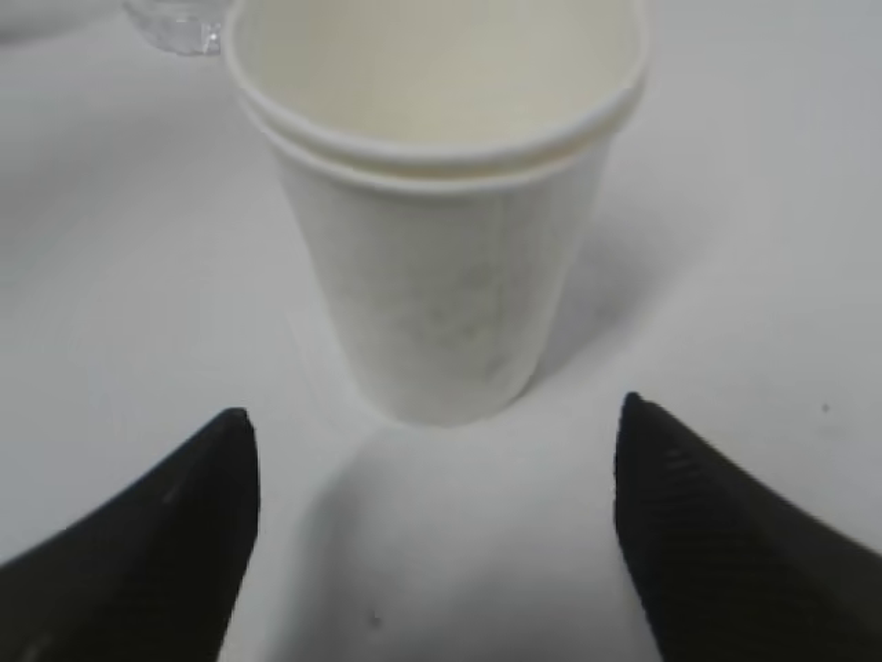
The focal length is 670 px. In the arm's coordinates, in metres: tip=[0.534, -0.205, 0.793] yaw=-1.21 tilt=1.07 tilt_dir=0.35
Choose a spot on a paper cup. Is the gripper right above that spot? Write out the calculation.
Paper cup: pixel (443, 262)
Going straight down, the gripper lands at: (430, 526)
Error right in the image ≈ 0.000 m
Error up in the image ≈ 0.027 m
Image right, in the arm's axes = (cos(yaw), sin(yaw)) = (cos(-1.21), sin(-1.21)) = (0.353, -0.936)
Image up, in the arm's axes = (-sin(yaw), cos(yaw)) = (0.936, 0.353)
Move = error right · image right + error up · image up = 0.000 · (0.353, -0.936) + 0.027 · (0.936, 0.353) = (0.025, 0.010) m
Target = tip + move = (0.534, -0.205) + (0.025, 0.010) = (0.559, -0.195) m
Length of the move = √(0.025² + 0.010²) = 0.027 m
Lined up (within 0.02 m)? 0.027 ≥ 0.02, so no
